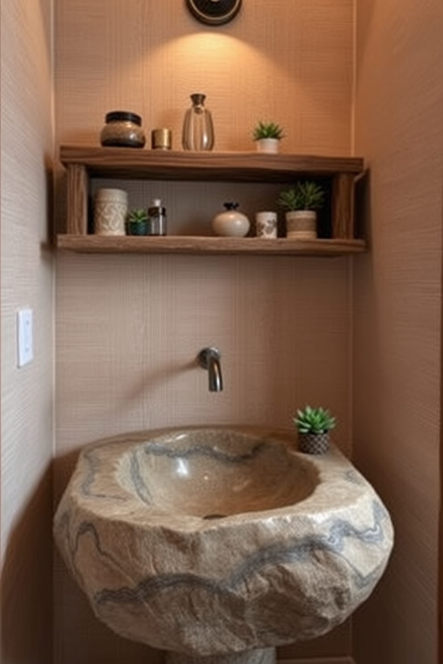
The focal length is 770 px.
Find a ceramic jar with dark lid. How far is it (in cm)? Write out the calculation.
Position in the image: (123, 130)
Endpoints: (103, 126), (144, 134)
Apparent span = √((144 − 103)² + (134 − 126)²) = 42 px
Real span ≈ 9.4 cm
Depth = focal length × real span / apparent span = 770 × 9.4 / 42 = 172.3 cm
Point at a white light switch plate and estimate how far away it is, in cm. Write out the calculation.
Position in the image: (24, 337)
Endpoints: (23, 366), (24, 309)
Apparent span = √((24 − 23)² + (366 − 309)²) = 57 px
Real span ≈ 11.5 cm
Depth = focal length × real span / apparent span = 770 × 11.5 / 57 = 155.4 cm
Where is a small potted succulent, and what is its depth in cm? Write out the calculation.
Position in the image: (302, 209)
Endpoints: (299, 239), (305, 180)
Apparent span = √((305 − 299)² + (239 − 180)²) = 59 px
Real span ≈ 14.1 cm
Depth = focal length × real span / apparent span = 770 × 14.1 / 59 = 184.0 cm
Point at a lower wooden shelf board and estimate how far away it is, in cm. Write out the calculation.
Position in the image: (208, 244)
Endpoints: (56, 242), (365, 247)
Apparent span = √((365 − 56)² + (247 − 242)²) = 309 px
Real span ≈ 70.5 cm
Depth = focal length × real span / apparent span = 770 × 70.5 / 309 = 175.7 cm
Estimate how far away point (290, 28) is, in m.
1.929
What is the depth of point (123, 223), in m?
1.792
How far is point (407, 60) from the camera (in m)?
1.624
